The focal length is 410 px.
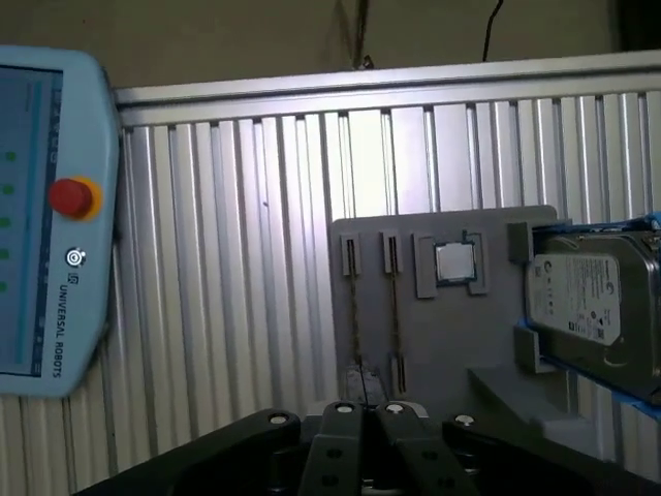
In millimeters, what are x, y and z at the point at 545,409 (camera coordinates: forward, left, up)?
(260, -138, -101)

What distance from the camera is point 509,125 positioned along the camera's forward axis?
375 millimetres

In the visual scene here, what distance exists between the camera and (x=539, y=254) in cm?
33.6

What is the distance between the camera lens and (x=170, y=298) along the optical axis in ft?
1.24

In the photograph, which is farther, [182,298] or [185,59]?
[185,59]

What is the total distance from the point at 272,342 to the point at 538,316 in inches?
9.23

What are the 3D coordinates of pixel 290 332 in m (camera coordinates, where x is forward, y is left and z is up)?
(0.377, 0.037, -0.073)

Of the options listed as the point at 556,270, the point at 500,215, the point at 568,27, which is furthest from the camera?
the point at 568,27

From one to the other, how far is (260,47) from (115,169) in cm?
90.3

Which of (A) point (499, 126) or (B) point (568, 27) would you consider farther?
(B) point (568, 27)

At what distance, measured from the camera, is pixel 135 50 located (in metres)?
1.11

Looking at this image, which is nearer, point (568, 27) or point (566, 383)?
point (566, 383)

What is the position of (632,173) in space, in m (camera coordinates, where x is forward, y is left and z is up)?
(0.373, -0.279, 0.073)

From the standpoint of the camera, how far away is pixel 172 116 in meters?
0.38

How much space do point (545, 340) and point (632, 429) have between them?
0.14 metres

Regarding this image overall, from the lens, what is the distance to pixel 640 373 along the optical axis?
9.35 inches

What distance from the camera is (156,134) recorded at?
0.38 meters

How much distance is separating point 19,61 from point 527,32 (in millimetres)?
1126

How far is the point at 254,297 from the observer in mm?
377

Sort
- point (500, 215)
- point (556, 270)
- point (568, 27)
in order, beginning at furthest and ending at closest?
point (568, 27) > point (500, 215) > point (556, 270)

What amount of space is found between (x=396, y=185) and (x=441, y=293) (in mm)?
107

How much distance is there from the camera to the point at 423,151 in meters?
0.37

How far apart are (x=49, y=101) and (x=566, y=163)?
457mm
